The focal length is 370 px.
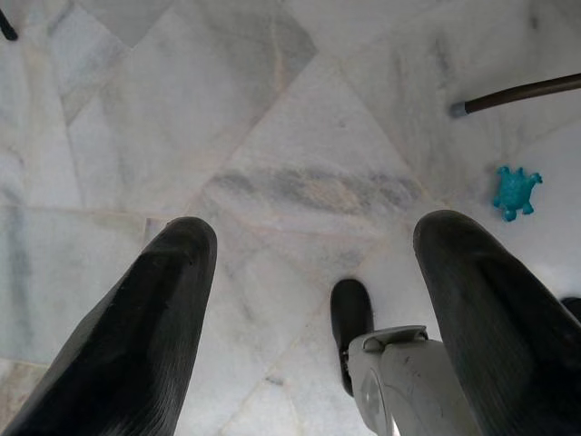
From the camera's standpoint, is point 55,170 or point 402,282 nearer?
point 402,282

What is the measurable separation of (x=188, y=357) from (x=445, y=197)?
2.081 feet

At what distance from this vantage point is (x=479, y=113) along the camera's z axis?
648mm

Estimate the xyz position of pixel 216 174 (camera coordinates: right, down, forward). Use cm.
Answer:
(-14.7, -8.3, 69.9)

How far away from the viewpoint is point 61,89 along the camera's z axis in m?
0.774

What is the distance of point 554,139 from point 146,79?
2.516 feet

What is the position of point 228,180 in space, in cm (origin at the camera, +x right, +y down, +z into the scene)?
(-12.4, -7.2, 69.4)

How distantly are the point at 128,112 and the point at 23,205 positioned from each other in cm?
29.4

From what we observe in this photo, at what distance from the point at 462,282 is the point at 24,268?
34.86 inches

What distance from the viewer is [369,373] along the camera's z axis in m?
0.362

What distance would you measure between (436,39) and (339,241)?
0.412 m

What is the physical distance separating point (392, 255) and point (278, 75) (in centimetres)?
39.7

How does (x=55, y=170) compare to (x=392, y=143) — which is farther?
(x=55, y=170)

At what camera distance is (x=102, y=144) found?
2.439ft

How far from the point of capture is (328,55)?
27.33 inches

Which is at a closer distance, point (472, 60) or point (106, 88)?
point (472, 60)

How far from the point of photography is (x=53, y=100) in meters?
0.774

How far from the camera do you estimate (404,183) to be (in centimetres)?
65.1

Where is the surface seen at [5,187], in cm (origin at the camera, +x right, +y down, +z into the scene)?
(-60.5, -6.5, 76.8)

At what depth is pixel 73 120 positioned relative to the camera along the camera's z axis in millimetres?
761

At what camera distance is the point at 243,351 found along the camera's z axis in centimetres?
65.6
